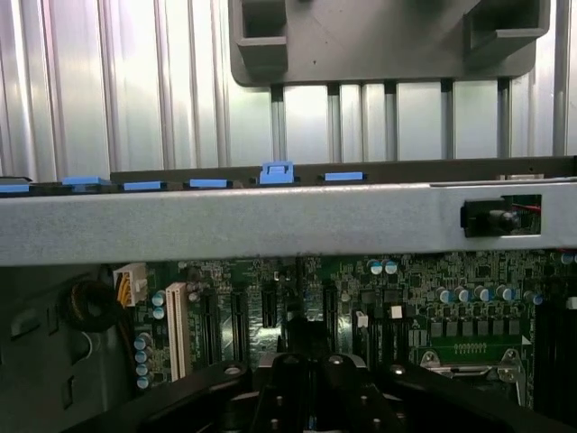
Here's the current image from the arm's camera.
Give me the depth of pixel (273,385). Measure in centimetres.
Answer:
Approximately 9.3 cm
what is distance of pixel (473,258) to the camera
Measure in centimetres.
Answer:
Approximately 23.4 cm
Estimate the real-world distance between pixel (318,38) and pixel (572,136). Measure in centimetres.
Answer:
Approximately 19.0 cm
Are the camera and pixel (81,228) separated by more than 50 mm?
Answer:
Yes
